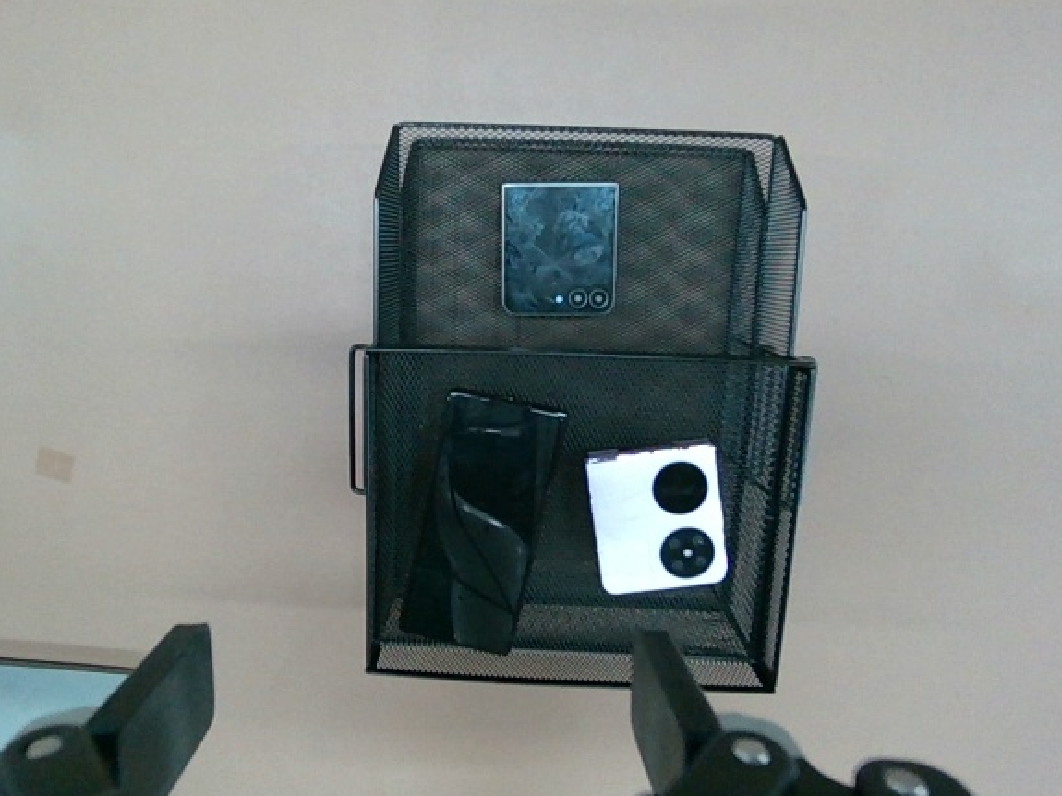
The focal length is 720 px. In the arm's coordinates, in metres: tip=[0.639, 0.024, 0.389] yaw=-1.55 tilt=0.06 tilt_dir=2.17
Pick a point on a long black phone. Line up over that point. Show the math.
Long black phone: pixel (482, 519)
Where the gripper would land: (473, 422)
Gap right in the picture ~ 0.005 m
Gap up in the picture ~ -0.059 m
Picture right, in the arm's axes = (cos(yaw), sin(yaw)) = (cos(-1.55), sin(-1.55)) = (0.021, -1.000)
Picture up, in the arm's axes = (-sin(yaw), cos(yaw)) = (1.000, 0.021)
Move = gap right * picture right + gap up * picture up = 0.005 * (0.021, -1.000) + (-0.059) * (1.000, 0.021) = (-0.059, -0.006) m
Goal = tip + move = (0.639, 0.024) + (-0.059, -0.006) = (0.580, 0.018) m
Length of the move = sqrt((-0.059)**2 + (-0.006)**2) = 0.059 m
Already lined up (within 0.02 m)? 0.059 >= 0.02, so no
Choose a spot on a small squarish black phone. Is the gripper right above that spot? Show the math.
Small squarish black phone: pixel (562, 248)
Where the gripper would land: (473, 422)
Gap right in the picture ~ 0.058 m
Gap up in the picture ~ 0.103 m
Picture right, in the arm's axes = (cos(yaw), sin(yaw)) = (cos(-1.55), sin(-1.55)) = (0.021, -1.000)
Picture up, in the arm's axes = (-sin(yaw), cos(yaw)) = (1.000, 0.021)
Move = gap right * picture right + gap up * picture up = 0.058 * (0.021, -1.000) + 0.103 * (1.000, 0.021) = (0.104, -0.056) m
Goal = tip + move = (0.639, 0.024) + (0.104, -0.056) = (0.743, -0.032) m
Length of the move = sqrt(0.104**2 + (-0.056)**2) = 0.118 m
Lined up (within 0.02 m)? 0.118 >= 0.02, so no
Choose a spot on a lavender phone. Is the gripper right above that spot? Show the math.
Lavender phone: pixel (658, 519)
Where the gripper would land: (473, 422)
Gap right in the picture ~ 0.108 m
Gap up in the picture ~ -0.057 m
Picture right, in the arm's axes = (cos(yaw), sin(yaw)) = (cos(-1.55), sin(-1.55)) = (0.021, -1.000)
Picture up, in the arm's axes = (-sin(yaw), cos(yaw)) = (1.000, 0.021)
Move = gap right * picture right + gap up * picture up = 0.108 * (0.021, -1.000) + (-0.057) * (1.000, 0.021) = (-0.055, -0.109) m
Goal = tip + move = (0.639, 0.024) + (-0.055, -0.109) = (0.584, -0.085) m
Length of the move = sqrt((-0.055)**2 + (-0.109)**2) = 0.122 m
Lined up (within 0.02 m)? 0.122 >= 0.02, so no
